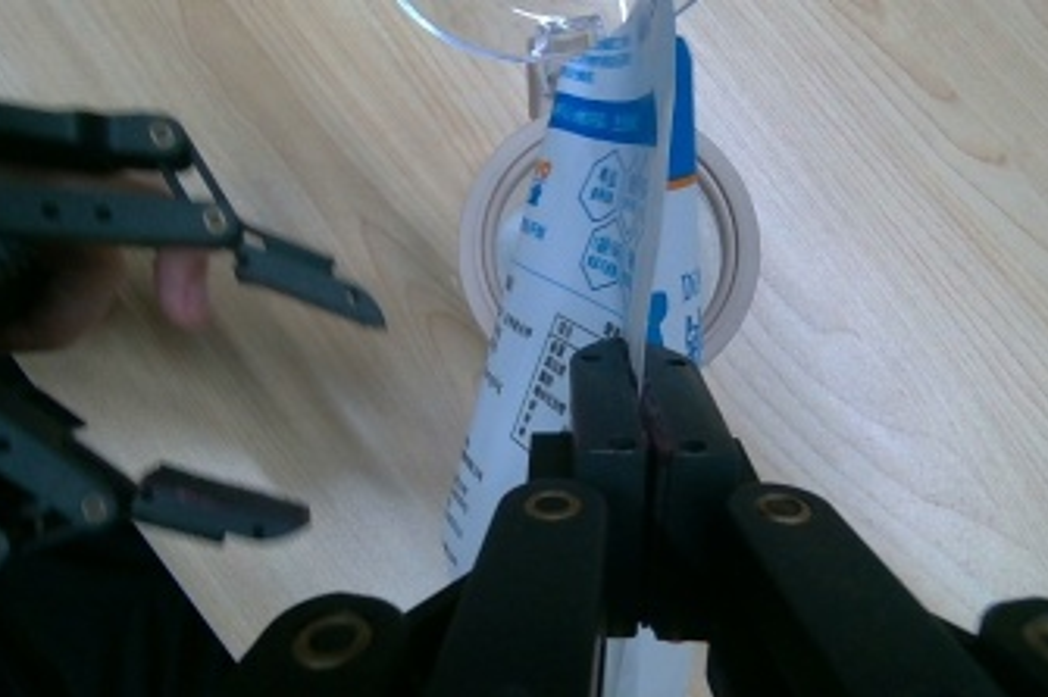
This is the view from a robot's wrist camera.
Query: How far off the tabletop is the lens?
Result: ~10 in
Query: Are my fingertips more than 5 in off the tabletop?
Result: yes
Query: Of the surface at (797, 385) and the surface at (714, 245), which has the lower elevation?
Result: the surface at (797, 385)
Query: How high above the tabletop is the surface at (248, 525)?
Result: ~4 in
